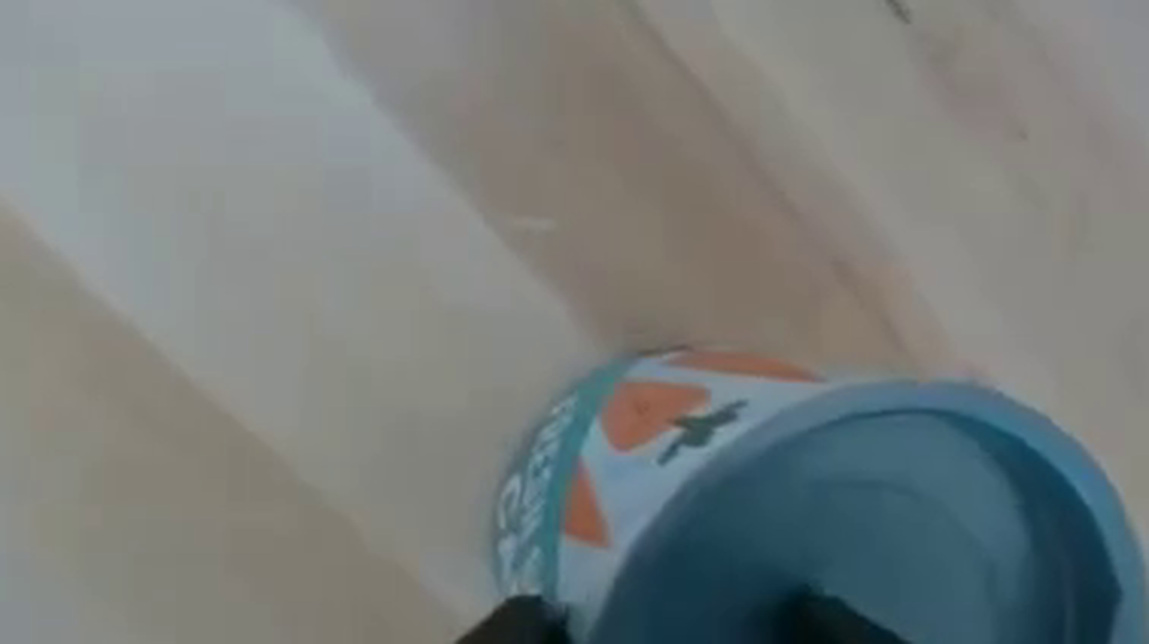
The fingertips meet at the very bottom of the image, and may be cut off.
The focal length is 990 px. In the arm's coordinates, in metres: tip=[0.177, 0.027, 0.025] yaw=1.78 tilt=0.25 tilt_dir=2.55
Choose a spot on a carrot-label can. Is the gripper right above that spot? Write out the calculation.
Carrot-label can: at (907, 545)
Going straight down, the gripper lands at: (672, 640)
Error right in the image ≈ 0.023 m
Error up in the image ≈ 0.011 m
Image right, in the arm's axes = (cos(yaw), sin(yaw)) = (cos(1.78), sin(1.78)) = (-0.208, 0.978)
Image up, in the arm's axes = (-sin(yaw), cos(yaw)) = (-0.978, -0.208)
Move = error right · image right + error up · image up = 0.023 · (-0.208, 0.978) + 0.011 · (-0.978, -0.208) = (-0.016, 0.020) m
Target = tip + move = (0.177, 0.027) + (-0.016, 0.020) = (0.161, 0.047) m
Distance to move = √((-0.016)² + 0.020²) = 0.026 m
Lined up (within 0.02 m)? 0.026 ≥ 0.02, so no
